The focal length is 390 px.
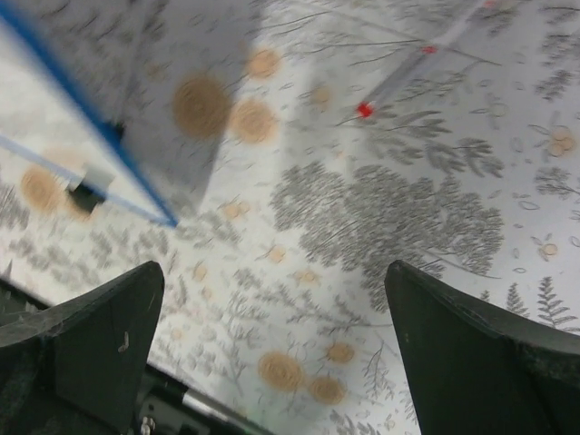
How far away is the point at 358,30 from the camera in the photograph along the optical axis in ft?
0.797

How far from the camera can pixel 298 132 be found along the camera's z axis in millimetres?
269

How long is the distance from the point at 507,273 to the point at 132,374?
0.789 feet

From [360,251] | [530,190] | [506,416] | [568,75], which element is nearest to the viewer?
[506,416]

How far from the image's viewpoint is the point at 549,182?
0.242 meters

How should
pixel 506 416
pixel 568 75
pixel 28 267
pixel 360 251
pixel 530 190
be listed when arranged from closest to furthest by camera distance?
pixel 506 416 → pixel 568 75 → pixel 530 190 → pixel 360 251 → pixel 28 267

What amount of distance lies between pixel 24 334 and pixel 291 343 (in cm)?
25.8

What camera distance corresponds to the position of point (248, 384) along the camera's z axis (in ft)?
1.109

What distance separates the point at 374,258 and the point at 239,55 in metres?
0.168

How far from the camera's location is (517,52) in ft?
0.745

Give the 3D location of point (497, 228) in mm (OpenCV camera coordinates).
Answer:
(133, 7, 256)

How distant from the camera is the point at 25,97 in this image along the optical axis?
0.310 metres

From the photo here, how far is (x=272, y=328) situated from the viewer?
317mm

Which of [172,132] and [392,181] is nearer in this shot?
[392,181]

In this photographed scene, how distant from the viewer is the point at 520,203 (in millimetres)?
249

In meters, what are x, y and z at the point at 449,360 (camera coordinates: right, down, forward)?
(0.039, 0.035, 0.097)

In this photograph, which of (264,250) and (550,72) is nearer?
(550,72)

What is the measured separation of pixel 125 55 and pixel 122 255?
161 millimetres

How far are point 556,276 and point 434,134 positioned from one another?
0.397ft

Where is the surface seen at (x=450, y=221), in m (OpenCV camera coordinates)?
(0.105, 0.002, 0.261)

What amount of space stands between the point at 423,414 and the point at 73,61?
1.060 ft

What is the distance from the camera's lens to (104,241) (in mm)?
332

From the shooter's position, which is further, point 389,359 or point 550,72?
point 389,359
